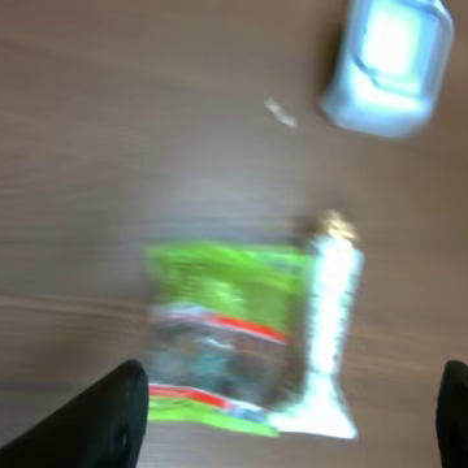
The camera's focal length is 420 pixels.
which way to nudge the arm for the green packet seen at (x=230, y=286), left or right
left

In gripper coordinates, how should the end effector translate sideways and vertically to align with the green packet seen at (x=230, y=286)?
49 millimetres to the left; 135 millimetres down

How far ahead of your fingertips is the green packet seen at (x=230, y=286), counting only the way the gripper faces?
248 millimetres

